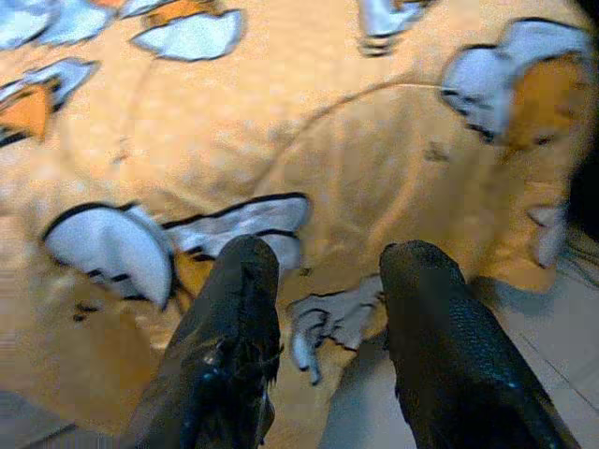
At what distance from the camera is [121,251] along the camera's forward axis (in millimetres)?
314

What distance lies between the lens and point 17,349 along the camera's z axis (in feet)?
1.047

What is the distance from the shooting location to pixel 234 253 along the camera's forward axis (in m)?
0.086

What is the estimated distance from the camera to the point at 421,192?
44.4cm

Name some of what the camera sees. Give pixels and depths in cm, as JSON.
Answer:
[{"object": "blanket", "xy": [355, 159], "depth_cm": 39.6}]

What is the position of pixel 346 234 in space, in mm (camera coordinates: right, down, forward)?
(55, 15, 436)

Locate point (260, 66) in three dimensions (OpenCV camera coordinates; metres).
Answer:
(-0.040, -0.162, 0.395)

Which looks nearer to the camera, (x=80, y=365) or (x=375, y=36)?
(x=80, y=365)

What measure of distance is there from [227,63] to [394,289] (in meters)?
0.374

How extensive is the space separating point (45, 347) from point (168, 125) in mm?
224

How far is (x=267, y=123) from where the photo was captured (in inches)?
14.32

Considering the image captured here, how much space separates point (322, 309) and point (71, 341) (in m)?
0.308

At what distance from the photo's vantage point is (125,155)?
1.079 feet

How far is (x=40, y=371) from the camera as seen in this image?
0.339 meters

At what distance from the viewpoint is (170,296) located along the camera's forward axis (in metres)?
0.331

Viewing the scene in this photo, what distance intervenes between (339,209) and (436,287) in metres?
0.339

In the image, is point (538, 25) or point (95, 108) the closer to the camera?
point (95, 108)

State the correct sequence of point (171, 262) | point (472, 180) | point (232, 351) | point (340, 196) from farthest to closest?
point (472, 180) → point (340, 196) → point (171, 262) → point (232, 351)
